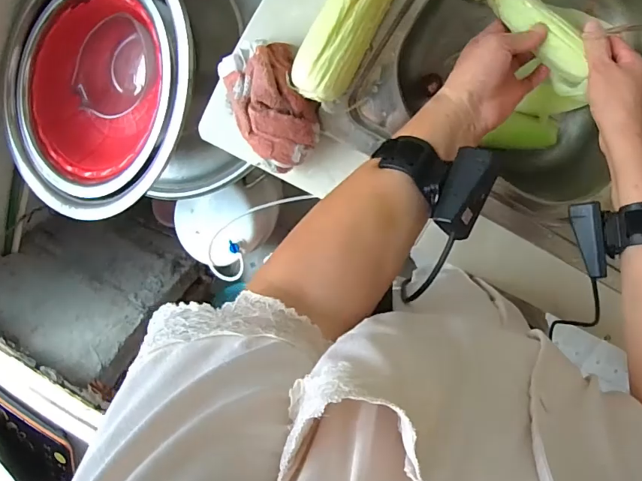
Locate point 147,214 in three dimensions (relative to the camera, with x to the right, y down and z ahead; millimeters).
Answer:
(-534, -79, 1326)

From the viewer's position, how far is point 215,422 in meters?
0.188

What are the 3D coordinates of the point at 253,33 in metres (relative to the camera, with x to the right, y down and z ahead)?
(-0.082, -0.208, 0.441)

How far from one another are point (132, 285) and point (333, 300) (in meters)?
0.872

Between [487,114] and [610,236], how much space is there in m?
0.157

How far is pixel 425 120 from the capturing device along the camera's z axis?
0.374 m

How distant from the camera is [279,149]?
423mm

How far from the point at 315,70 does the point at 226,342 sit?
0.246 meters

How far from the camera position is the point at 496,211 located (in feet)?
1.577

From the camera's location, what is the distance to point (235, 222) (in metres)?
1.018

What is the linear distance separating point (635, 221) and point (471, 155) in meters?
0.150

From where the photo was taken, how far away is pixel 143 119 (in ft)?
2.544

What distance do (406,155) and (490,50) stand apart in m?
0.136

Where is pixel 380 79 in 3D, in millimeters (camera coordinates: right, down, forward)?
(54, -164, 451)

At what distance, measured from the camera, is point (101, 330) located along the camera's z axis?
86.8cm

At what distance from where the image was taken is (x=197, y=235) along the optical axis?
1.055 metres

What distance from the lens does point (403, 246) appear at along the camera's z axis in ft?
1.151
